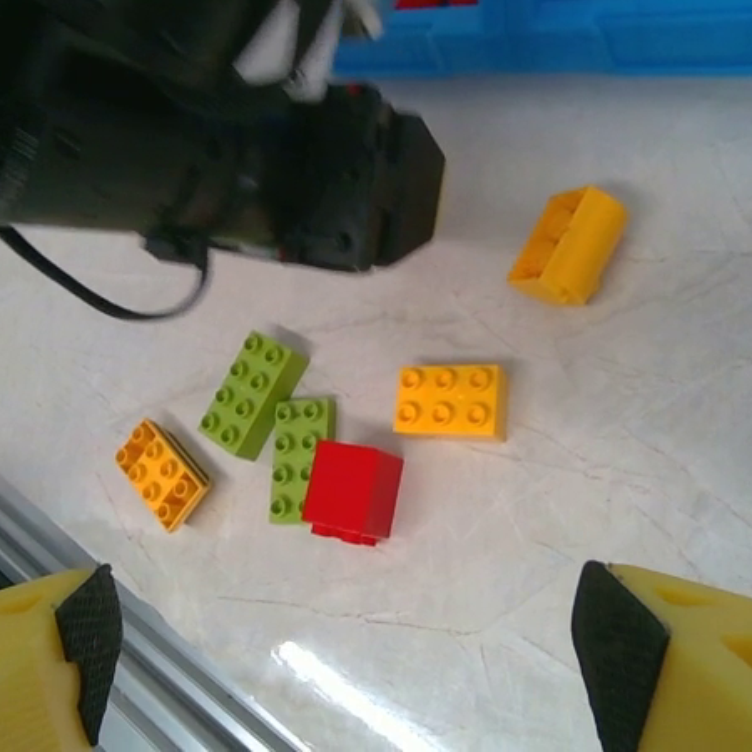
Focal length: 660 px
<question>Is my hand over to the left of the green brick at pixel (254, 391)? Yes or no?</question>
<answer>no</answer>
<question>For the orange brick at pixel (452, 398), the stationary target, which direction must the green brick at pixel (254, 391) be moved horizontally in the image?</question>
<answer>right</answer>
